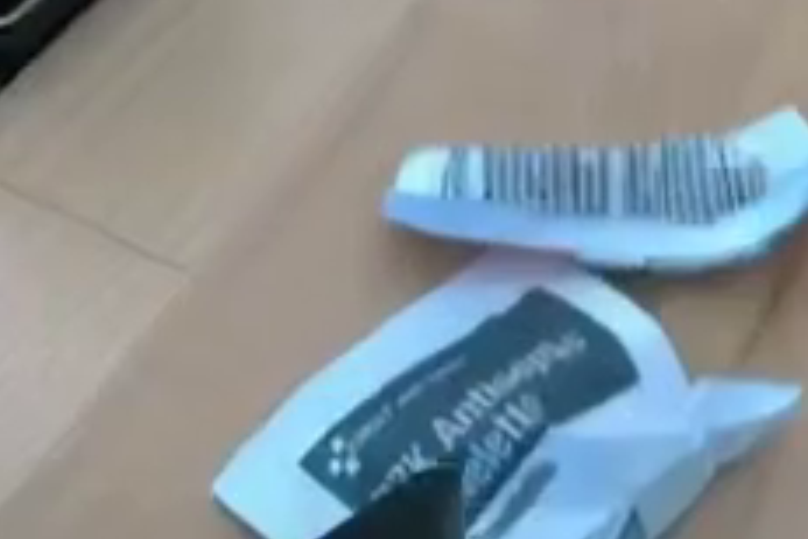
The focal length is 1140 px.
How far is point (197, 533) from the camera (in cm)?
12.8
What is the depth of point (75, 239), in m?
0.148
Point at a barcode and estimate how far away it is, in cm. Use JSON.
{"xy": [620, 187], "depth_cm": 14.5}
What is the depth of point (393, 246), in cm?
14.8
